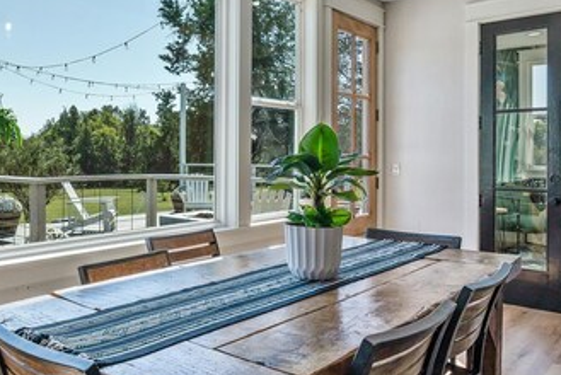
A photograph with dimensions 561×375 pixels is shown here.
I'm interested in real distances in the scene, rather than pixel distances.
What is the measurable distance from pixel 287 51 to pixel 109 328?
3199mm

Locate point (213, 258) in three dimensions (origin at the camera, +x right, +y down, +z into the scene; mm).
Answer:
(-299, 306, 2364)

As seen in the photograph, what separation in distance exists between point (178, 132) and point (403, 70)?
263cm

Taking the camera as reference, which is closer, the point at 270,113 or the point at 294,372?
the point at 294,372

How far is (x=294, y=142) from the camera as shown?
434 centimetres

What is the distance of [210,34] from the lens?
3.52 m

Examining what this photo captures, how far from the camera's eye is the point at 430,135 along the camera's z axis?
5080 millimetres

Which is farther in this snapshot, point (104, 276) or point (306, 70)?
point (306, 70)

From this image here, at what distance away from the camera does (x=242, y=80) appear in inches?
140

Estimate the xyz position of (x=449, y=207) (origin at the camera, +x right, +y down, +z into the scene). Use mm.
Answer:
(1392, 155, 5002)

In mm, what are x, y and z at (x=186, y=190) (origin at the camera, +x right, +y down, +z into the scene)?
(-617, 16, 3466)

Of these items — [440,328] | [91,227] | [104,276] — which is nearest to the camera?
[440,328]

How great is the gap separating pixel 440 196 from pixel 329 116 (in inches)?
51.2

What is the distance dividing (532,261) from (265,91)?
252 centimetres

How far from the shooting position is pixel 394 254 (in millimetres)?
2508

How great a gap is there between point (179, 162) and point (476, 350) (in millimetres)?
1960

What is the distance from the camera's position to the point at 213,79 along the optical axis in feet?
11.6

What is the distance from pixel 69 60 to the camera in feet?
8.49

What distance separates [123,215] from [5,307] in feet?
5.05

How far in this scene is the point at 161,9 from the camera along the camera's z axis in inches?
126

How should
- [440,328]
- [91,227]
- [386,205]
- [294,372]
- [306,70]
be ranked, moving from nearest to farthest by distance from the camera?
[294,372] → [440,328] → [91,227] → [306,70] → [386,205]

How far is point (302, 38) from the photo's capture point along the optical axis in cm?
429

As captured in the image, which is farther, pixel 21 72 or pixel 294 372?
pixel 21 72
